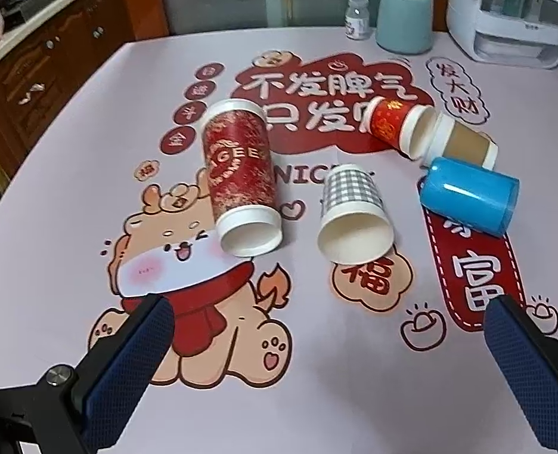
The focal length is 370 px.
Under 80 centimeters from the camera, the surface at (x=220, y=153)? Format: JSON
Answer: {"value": true}
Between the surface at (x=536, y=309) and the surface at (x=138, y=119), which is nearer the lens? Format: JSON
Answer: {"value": "surface at (x=536, y=309)"}
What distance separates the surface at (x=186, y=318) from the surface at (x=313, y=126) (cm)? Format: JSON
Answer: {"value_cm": 31.2}
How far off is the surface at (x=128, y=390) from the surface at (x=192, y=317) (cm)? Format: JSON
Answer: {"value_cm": 26.5}
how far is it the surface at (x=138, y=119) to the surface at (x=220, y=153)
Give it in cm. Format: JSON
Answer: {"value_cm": 27.4}
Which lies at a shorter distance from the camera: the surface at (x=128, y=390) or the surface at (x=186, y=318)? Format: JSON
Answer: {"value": "surface at (x=128, y=390)"}
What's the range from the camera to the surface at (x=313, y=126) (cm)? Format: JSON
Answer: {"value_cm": 50.1}
